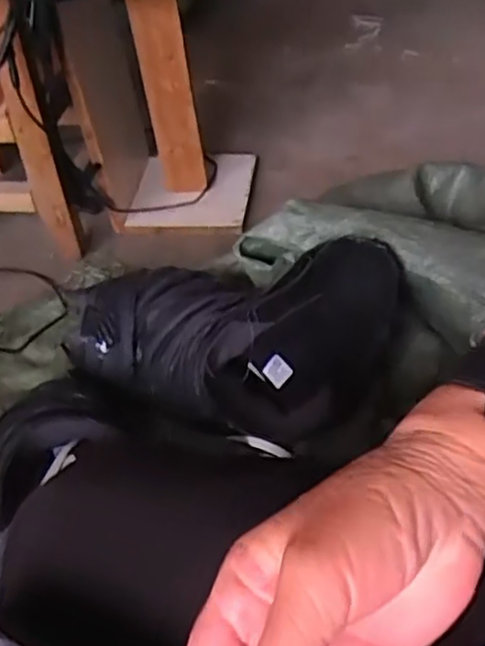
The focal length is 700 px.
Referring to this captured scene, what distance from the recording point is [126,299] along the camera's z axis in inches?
31.73

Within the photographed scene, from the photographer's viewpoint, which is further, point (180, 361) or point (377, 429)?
point (180, 361)

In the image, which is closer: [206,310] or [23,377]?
[206,310]

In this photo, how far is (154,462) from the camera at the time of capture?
66.4cm

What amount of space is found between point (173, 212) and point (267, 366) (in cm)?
48.8

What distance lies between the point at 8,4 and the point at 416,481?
2.612 ft

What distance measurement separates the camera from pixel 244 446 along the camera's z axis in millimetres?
686

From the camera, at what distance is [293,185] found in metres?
1.354

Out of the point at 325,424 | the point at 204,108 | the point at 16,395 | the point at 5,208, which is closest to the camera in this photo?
the point at 325,424

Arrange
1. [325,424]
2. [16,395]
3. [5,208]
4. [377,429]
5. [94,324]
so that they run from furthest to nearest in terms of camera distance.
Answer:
[5,208], [16,395], [94,324], [325,424], [377,429]

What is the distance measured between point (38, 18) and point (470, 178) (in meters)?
0.563

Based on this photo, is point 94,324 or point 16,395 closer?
point 94,324

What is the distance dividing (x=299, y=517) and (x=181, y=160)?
0.968 meters

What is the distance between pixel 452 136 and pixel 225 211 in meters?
0.548

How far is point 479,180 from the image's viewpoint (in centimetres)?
80.7

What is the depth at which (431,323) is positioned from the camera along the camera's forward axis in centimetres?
70.1

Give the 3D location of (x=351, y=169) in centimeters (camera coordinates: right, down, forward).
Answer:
(20.9, -29.4, 133.7)

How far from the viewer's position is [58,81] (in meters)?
0.935

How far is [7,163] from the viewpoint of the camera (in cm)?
130.8

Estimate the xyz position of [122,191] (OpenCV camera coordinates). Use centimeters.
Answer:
(-19.2, -21.0, 111.2)

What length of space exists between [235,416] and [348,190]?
1.027ft

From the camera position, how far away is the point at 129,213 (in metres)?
1.129

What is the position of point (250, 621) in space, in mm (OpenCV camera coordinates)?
(3, 102, 245)
